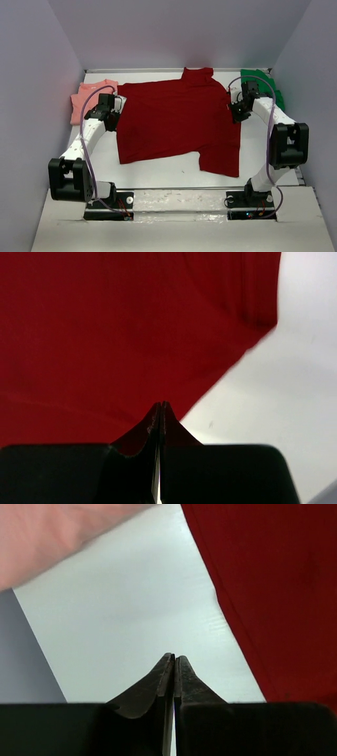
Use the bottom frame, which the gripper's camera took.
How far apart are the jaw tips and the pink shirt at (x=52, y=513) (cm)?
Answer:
16.3 cm
